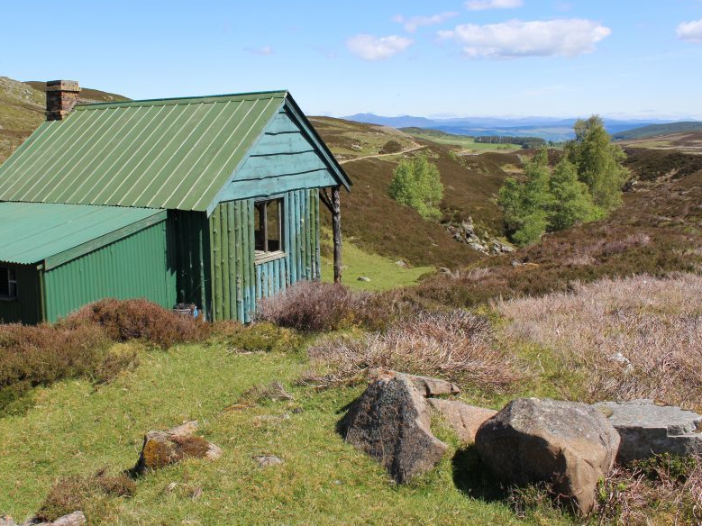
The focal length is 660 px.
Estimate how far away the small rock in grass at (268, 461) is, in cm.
733.8
